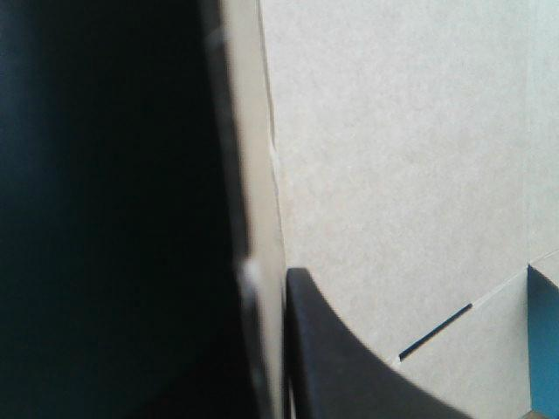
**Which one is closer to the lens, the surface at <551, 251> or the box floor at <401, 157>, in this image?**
The box floor at <401, 157> is nearer.

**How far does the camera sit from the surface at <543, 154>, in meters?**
Maybe 0.254 m.

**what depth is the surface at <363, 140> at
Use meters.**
0.176 m or so.

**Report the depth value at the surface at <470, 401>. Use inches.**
It's 9.9 in away.

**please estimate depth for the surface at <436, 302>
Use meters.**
I'd say 0.220 m.

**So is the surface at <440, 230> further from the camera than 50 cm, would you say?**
nope

